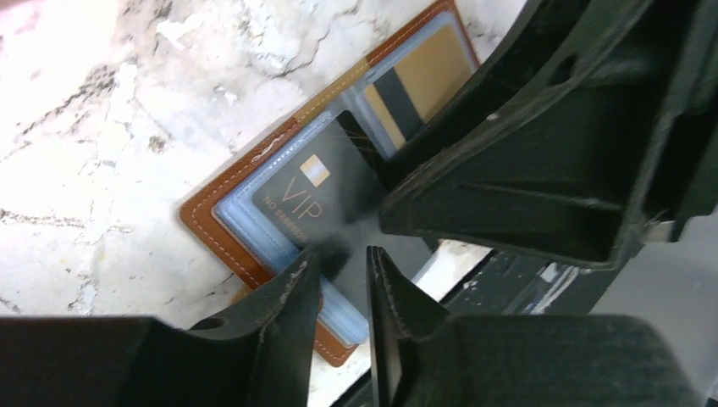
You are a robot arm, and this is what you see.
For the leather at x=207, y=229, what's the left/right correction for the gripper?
left by 5.1 centimeters
